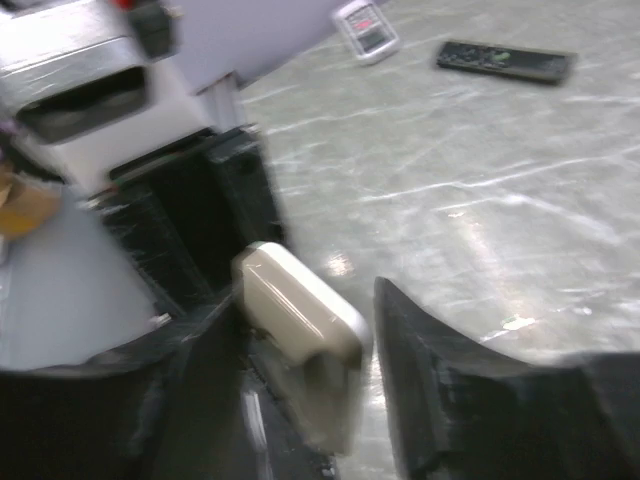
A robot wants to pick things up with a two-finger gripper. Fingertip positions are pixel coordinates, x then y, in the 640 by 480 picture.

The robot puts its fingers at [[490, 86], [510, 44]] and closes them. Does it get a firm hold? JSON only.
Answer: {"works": true}

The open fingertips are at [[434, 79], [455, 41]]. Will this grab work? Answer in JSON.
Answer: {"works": false, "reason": "off_balance"}

